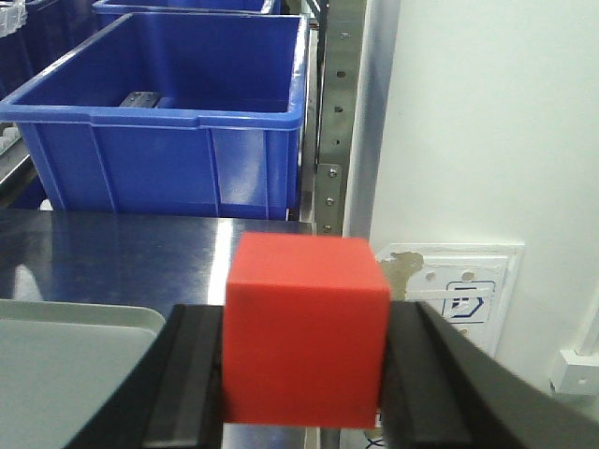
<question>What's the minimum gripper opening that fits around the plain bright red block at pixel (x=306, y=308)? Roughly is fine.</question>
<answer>3 centimeters</answer>
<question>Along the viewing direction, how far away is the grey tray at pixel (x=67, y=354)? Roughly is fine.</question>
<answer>37 centimeters</answer>
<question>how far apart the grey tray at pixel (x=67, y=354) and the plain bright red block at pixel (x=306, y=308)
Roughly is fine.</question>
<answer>35 centimeters</answer>
